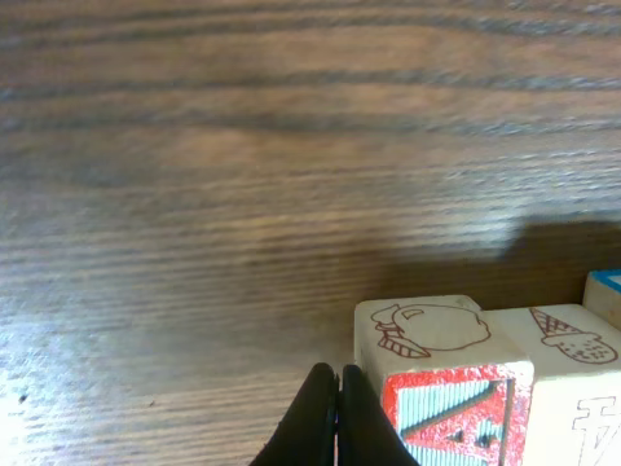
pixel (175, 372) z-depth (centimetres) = 10.5
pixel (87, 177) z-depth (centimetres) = 9.1
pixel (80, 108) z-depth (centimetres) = 8.7
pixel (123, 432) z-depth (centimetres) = 10.9
